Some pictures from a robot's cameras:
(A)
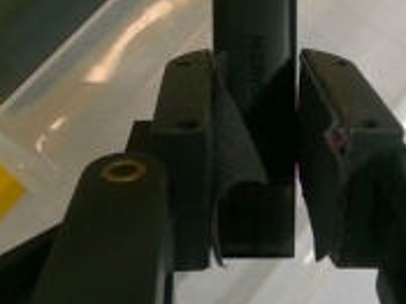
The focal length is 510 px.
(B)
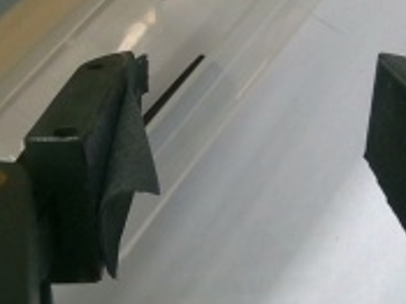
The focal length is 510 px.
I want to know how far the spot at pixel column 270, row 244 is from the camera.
Roughly 20.9 centimeters.
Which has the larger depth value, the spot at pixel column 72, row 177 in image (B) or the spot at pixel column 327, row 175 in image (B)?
The spot at pixel column 327, row 175 in image (B).
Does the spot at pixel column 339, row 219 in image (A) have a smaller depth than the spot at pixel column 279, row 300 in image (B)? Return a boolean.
True
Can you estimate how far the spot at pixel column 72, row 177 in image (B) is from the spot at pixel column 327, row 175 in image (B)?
Roughly 15.6 centimeters.
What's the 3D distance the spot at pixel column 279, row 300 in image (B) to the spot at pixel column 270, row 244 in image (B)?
Roughly 2.2 centimeters.
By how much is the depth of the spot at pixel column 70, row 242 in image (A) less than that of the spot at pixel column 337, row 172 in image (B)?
15.4 centimeters.
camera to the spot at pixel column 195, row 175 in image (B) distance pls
Roughly 21.6 centimeters.
